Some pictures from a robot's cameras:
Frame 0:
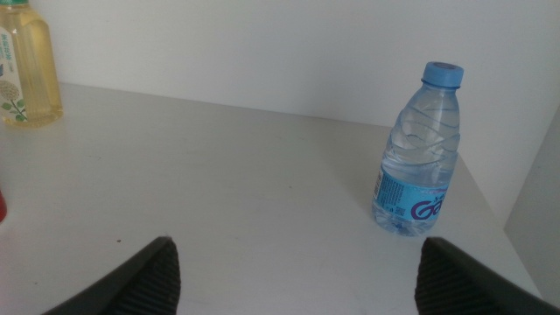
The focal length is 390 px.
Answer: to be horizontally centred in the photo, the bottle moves left.
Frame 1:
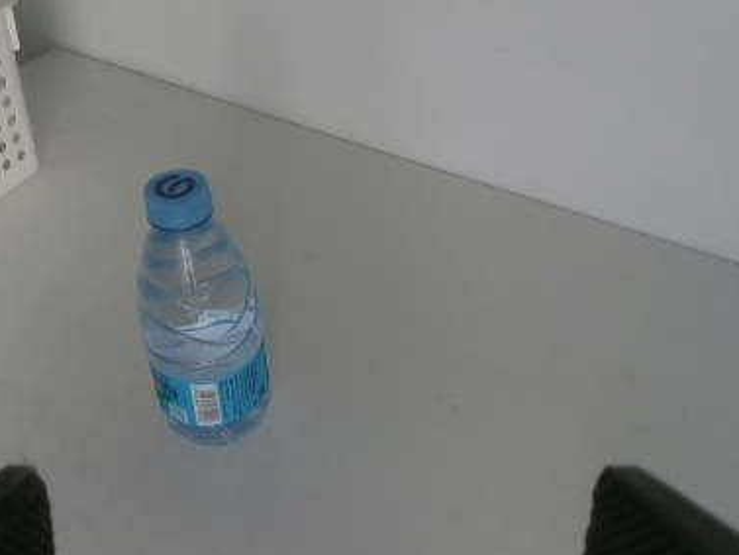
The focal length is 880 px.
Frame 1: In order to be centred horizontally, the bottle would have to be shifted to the right.
